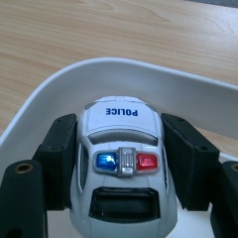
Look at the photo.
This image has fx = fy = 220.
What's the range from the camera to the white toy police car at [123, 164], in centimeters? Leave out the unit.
8.0
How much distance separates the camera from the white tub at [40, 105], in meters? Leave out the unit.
0.094
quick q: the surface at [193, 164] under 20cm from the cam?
Yes.
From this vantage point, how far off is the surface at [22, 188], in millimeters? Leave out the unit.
59
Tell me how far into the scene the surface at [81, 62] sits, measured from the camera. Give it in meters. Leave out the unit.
0.094
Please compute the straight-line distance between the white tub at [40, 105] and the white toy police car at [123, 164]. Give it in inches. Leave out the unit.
1.8
